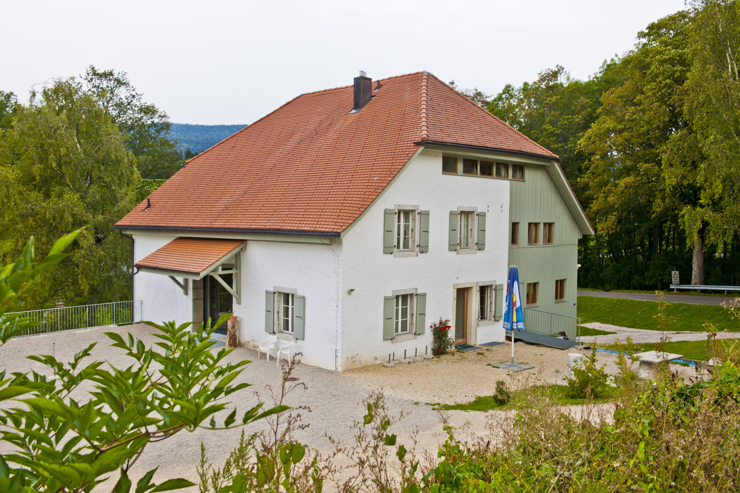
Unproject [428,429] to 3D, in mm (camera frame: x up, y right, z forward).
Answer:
(-3021, 970, 9117)

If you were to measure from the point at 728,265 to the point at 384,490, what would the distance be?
125 feet

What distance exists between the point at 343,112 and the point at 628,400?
580 inches

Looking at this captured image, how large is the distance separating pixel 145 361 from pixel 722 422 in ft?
12.2

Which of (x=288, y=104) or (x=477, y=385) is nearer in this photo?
(x=477, y=385)

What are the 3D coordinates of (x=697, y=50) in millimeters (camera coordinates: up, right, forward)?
(8864, 14785, 25016)

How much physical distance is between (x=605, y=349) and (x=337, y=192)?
9834mm

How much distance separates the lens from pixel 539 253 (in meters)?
19.5

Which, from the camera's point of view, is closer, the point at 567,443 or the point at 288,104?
the point at 567,443

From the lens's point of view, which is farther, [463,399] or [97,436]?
[463,399]

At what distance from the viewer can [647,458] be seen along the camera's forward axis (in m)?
3.98

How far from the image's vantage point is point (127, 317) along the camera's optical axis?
20.5 metres

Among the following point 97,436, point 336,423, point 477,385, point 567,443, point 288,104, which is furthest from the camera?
point 288,104

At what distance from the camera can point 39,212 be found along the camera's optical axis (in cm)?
2234

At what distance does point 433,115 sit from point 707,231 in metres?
19.3

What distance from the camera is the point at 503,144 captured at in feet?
55.4

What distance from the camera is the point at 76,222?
23.3 metres

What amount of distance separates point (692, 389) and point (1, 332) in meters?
5.78

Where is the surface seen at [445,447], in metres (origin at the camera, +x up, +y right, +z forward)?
(-2.09, 0.78, 5.76)

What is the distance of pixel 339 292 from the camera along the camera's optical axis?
1322 centimetres

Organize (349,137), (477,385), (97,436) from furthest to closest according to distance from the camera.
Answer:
(349,137) → (477,385) → (97,436)

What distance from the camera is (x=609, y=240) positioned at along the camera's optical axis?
4025cm

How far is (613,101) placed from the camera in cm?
3238
